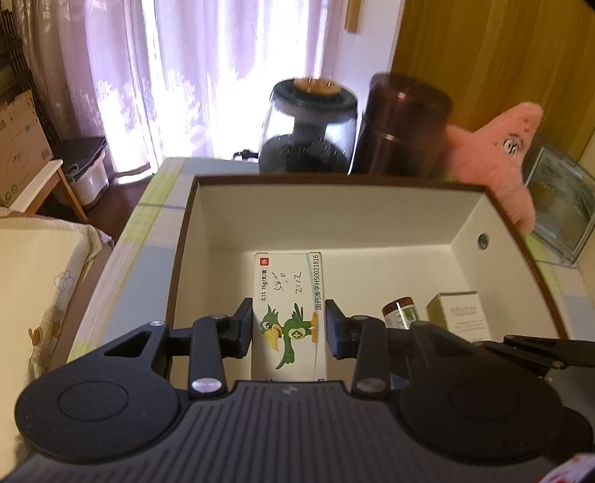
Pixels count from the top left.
1. What's the range from the camera to the white parrot-printed carton near (x=290, y=298)?
14.0 cm
2. What depth does the camera see the brown-rimmed white cardboard box near (x=467, y=231) at?
33.6 cm
3. Can you tell how far the sheer curtain near (x=207, y=73) is from the camera?
107.9 cm
4. The sheer curtain near (x=207, y=73) to the white parrot-printed carton near (x=290, y=298), how far?
130.3 cm
5. I want to know how far the surface at (x=69, y=97) is from the camera.
105.3 cm
6. What's the distance to the surface at (x=240, y=20) from the camera position?
89.5 cm
7. Checking: how far is the surface at (x=371, y=310) from my camera right now?
30.4 cm
8. Which has more distance from the camera: the surface at (x=95, y=239) or the surface at (x=220, y=71)?
The surface at (x=220, y=71)
